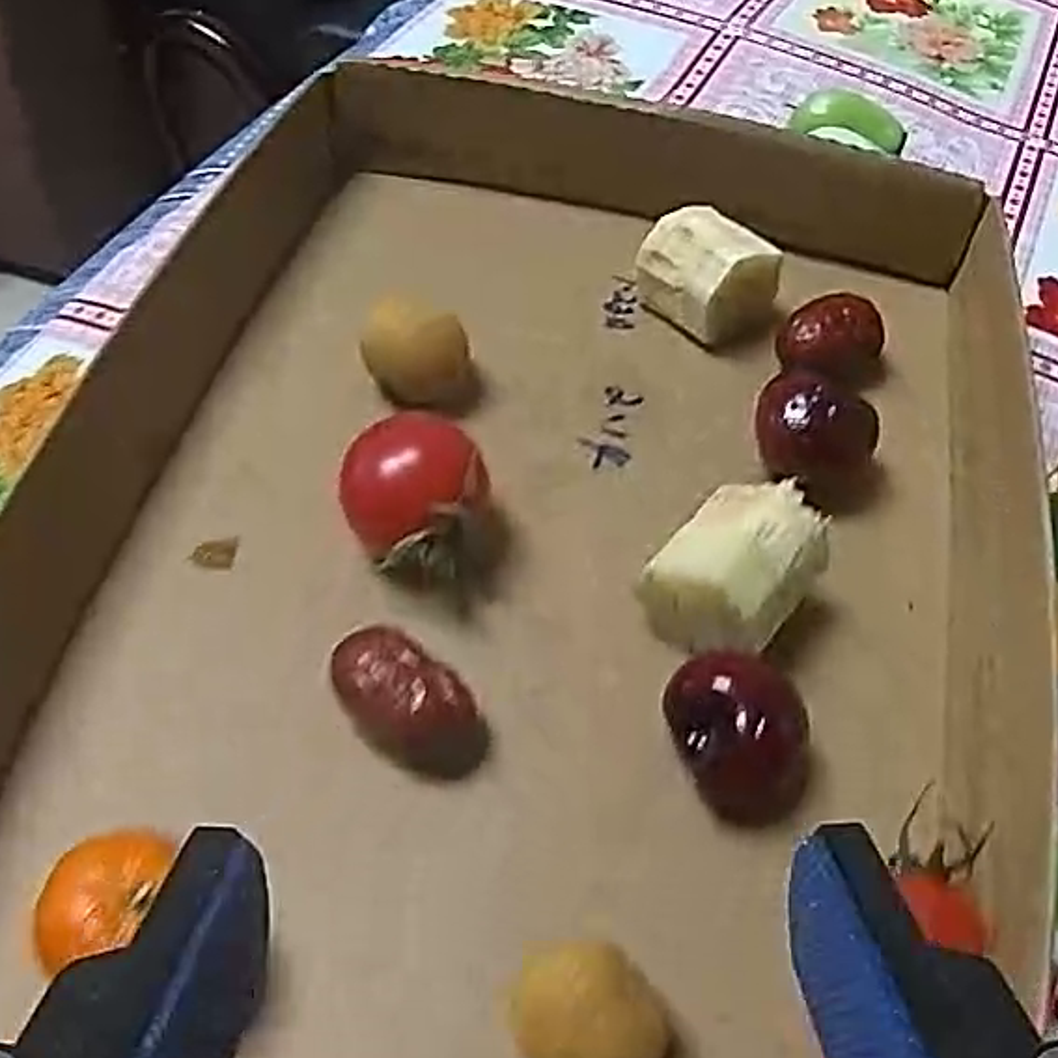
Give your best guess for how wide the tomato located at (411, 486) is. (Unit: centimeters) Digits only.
3.2

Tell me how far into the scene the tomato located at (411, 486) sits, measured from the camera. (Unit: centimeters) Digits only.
23.6

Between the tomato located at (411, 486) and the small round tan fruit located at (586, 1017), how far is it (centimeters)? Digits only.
11.2

